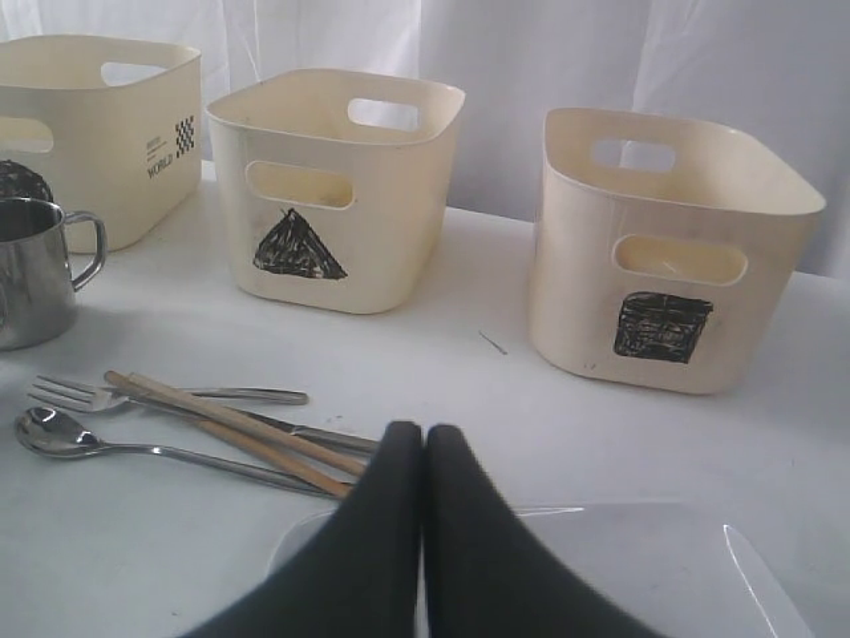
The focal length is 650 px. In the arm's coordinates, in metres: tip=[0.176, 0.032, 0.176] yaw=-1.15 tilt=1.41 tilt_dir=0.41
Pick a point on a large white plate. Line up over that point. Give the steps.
Large white plate: at (639, 572)
Where the gripper would land: below the image
Error right in the image ~ 0.119 m
Error up in the image ~ 0.125 m
Image right, in the arm's axes = (cos(yaw), sin(yaw)) = (cos(-1.15), sin(-1.15)) = (0.408, -0.913)
Image up, in the arm's axes = (-sin(yaw), cos(yaw)) = (0.913, 0.408)
Move = error right * image right + error up * image up = 0.119 * (0.408, -0.913) + 0.125 * (0.913, 0.408) = (0.163, -0.058) m
Goal = tip + move = (0.176, 0.032) + (0.163, -0.058) = (0.339, -0.026) m
Length of the move = sqrt(0.163**2 + (-0.058)**2) = 0.173 m
Lined up before moving (within 0.02 m)? 0.173 >= 0.02, so no
